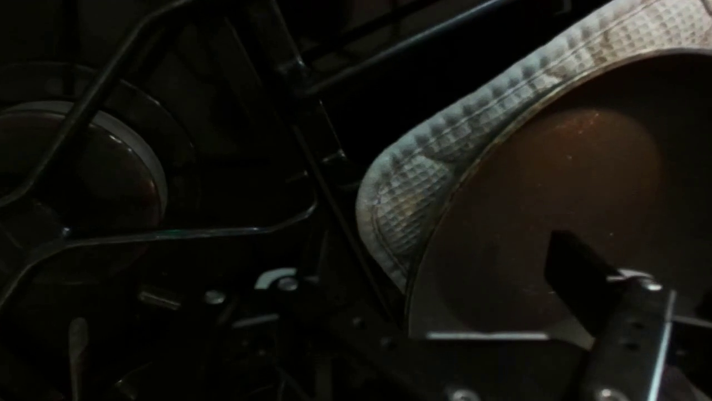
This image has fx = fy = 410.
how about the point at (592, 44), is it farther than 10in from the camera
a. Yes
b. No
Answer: b
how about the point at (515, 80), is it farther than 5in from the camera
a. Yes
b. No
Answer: a
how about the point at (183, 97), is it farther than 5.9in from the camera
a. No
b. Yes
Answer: b
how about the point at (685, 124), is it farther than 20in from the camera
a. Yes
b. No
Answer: b
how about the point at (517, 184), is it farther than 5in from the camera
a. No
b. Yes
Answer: b
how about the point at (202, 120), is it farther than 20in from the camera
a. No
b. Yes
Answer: a
